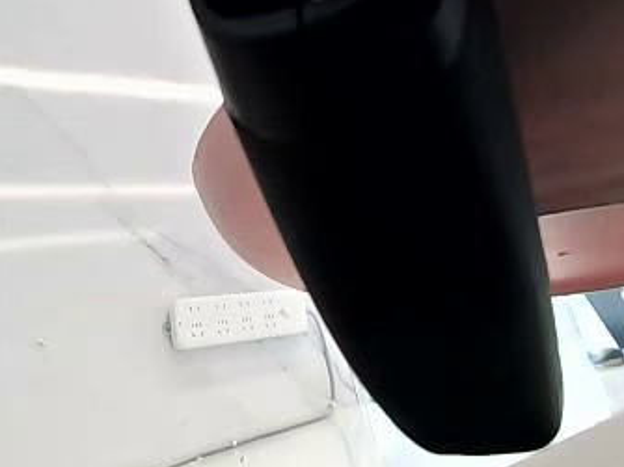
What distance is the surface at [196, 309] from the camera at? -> approximately 71.1 centimeters
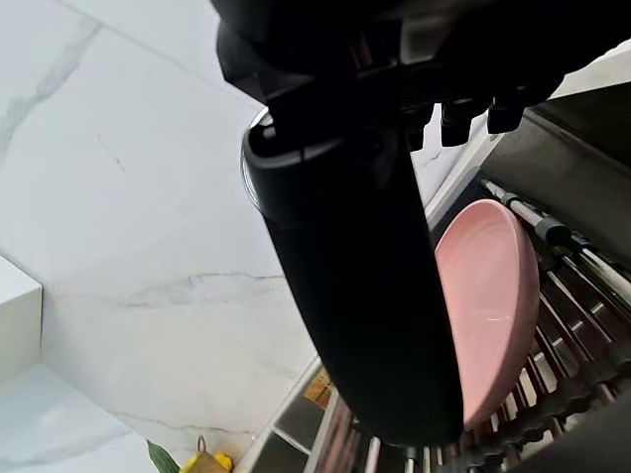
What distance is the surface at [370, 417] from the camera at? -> approximately 7.1 centimeters
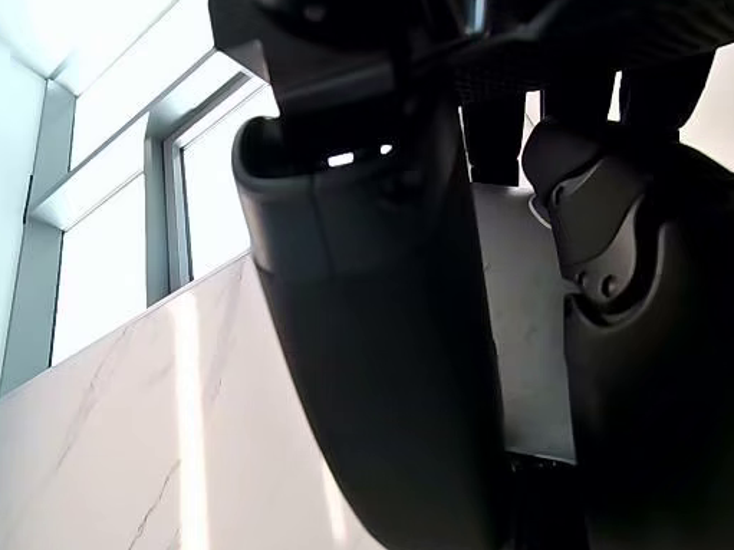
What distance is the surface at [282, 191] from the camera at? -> approximately 5.1 centimeters
